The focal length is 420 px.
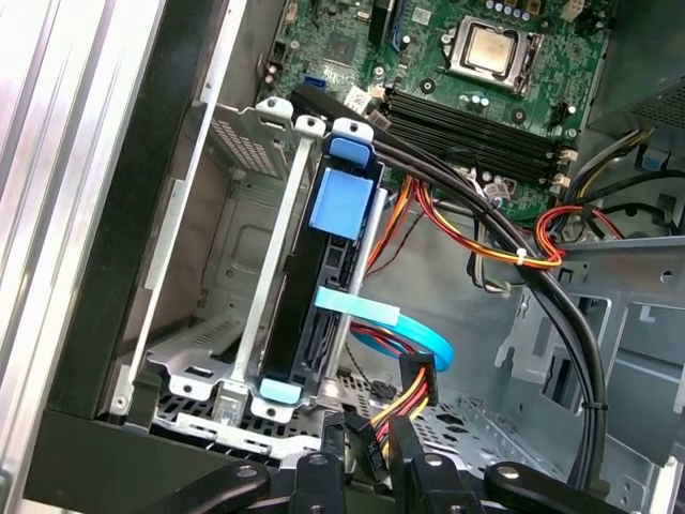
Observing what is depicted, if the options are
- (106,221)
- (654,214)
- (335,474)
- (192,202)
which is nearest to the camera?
(335,474)

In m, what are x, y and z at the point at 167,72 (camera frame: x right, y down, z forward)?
(-0.067, -0.072, 0.159)

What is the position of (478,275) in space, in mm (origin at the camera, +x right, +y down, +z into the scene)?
(92, 9, 287)

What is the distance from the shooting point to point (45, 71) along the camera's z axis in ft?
1.071

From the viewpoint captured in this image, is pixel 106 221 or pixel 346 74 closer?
pixel 106 221

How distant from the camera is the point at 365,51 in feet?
1.060

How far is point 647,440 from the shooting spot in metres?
0.247

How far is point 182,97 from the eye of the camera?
16.0cm

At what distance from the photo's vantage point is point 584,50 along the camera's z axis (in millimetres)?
335

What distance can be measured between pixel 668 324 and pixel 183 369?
0.908 feet

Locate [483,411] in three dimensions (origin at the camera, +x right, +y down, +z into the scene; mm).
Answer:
(114, 122, 342)

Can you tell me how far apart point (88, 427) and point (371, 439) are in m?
0.109

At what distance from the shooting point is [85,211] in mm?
328

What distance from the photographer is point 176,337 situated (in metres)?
0.223

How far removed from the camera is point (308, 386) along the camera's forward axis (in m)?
0.187

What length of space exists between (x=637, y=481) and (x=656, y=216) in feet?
0.782

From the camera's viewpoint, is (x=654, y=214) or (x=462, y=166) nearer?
(x=462, y=166)

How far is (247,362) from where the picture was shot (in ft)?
0.600

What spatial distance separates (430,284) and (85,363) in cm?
25.3

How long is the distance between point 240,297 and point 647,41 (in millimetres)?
350

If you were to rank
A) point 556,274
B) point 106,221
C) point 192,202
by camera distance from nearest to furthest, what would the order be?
point 106,221 → point 192,202 → point 556,274

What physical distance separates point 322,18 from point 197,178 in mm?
171
